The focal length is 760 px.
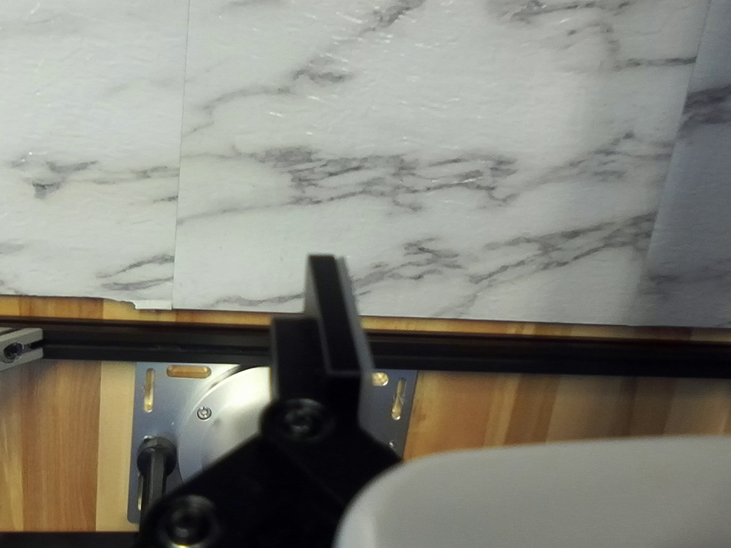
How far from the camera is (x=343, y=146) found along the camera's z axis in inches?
18.22

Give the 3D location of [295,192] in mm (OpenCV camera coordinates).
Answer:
(-43, -50, 465)

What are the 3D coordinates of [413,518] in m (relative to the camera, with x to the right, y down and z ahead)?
(0.004, 0.023, 0.072)

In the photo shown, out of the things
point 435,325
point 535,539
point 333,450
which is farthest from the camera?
point 435,325

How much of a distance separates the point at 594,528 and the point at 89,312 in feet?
1.41

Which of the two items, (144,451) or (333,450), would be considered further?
(144,451)

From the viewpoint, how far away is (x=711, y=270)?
0.56 meters

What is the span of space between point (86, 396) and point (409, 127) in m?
0.27

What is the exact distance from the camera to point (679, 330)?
57.4 centimetres

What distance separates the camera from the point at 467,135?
1.579ft

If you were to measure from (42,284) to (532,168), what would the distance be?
31.3 centimetres

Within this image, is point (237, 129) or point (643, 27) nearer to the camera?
point (237, 129)

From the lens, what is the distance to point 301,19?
43.1 cm

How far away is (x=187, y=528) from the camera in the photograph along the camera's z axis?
89mm

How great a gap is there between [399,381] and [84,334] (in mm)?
210

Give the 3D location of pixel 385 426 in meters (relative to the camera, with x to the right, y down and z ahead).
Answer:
(0.012, 0.105, 0.534)

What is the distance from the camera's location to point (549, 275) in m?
0.53

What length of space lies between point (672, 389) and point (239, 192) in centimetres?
34.6

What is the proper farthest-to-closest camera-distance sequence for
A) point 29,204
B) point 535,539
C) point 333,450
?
point 29,204 → point 333,450 → point 535,539

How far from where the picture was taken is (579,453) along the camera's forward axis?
8.1 cm

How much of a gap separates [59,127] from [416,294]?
247 millimetres

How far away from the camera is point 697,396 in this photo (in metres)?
0.60

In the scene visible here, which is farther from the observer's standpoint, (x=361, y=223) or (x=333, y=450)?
(x=361, y=223)
